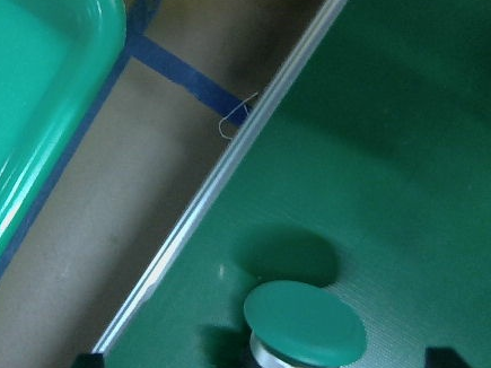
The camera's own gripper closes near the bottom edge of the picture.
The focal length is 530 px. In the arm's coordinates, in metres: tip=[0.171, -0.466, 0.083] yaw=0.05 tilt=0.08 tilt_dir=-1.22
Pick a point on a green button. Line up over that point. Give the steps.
Green button: at (296, 318)
Going straight down, the gripper lands at: (257, 343)
Error right in the image ≈ 0.013 m
Error up in the image ≈ 0.006 m
Image right, in the arm's axes = (cos(yaw), sin(yaw)) = (cos(0.05), sin(0.05)) = (0.999, 0.050)
Image up, in the arm's axes = (-sin(yaw), cos(yaw)) = (-0.050, 0.999)
Move = error right × image right + error up × image up = 0.013 × (0.999, 0.050) + 0.006 × (-0.050, 0.999) = (0.013, 0.007) m
Goal = tip + move = (0.171, -0.466) + (0.013, 0.007) = (0.184, -0.459) m
Distance to move = √(0.013² + 0.007²) = 0.015 m
Already lined up (within 0.02 m)? 0.015 < 0.02, so yes
